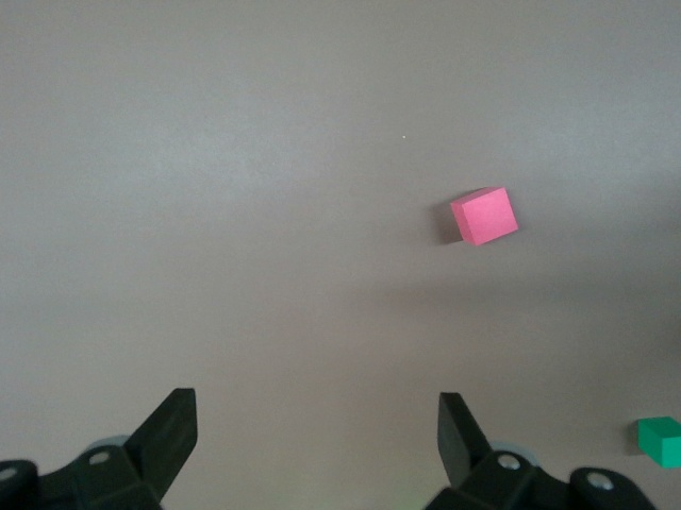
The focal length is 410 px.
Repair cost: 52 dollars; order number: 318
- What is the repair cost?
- The repair cost is 52 dollars.
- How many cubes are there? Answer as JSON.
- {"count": 2}
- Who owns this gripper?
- Can't tell from the photo.
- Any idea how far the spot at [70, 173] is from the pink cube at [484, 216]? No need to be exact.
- Around 583 mm
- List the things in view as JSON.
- ["pink cube", "green cube", "black gripper fingers", "grey surface"]
